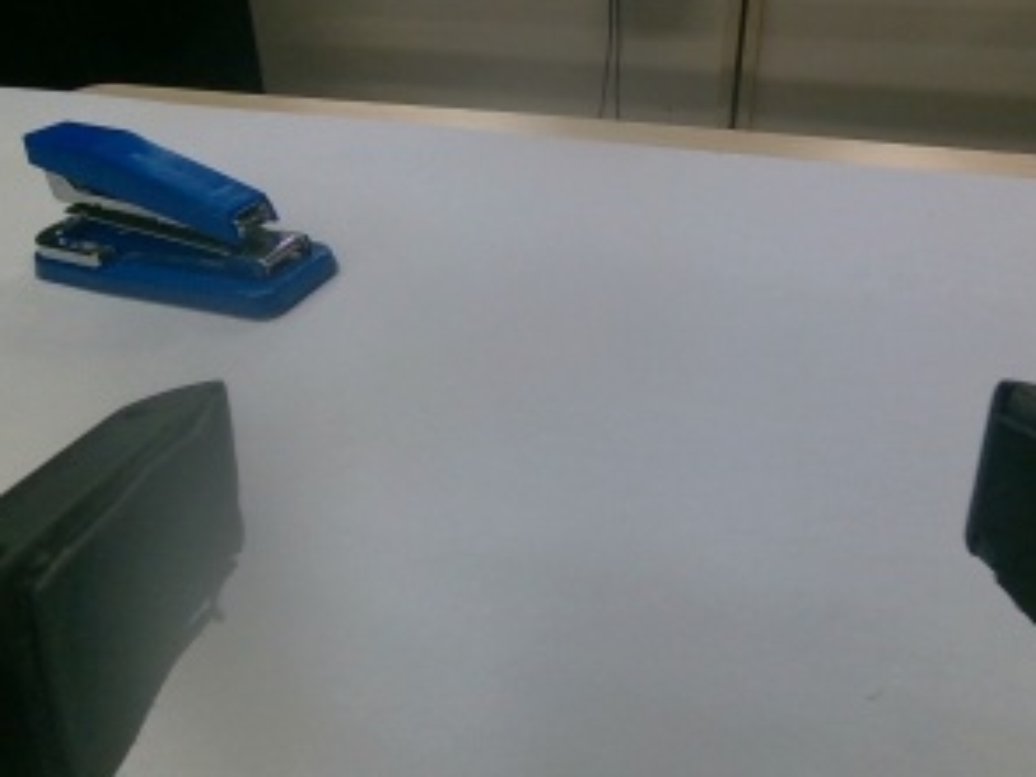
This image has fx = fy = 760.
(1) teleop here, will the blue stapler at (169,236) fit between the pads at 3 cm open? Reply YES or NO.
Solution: NO
